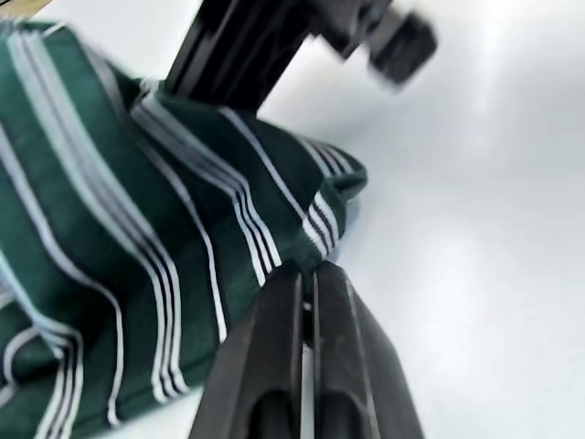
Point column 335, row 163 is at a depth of 0.11 m.
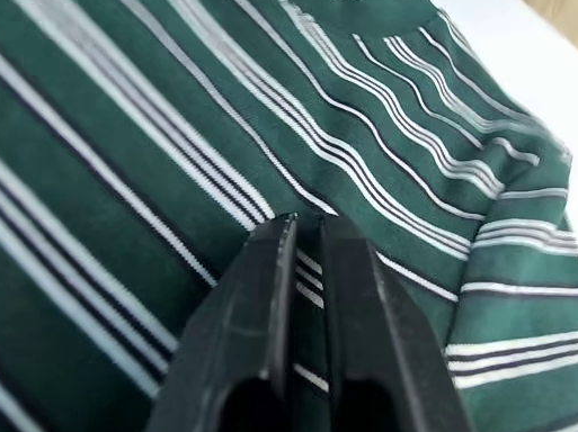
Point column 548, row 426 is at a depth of 0.09 m.
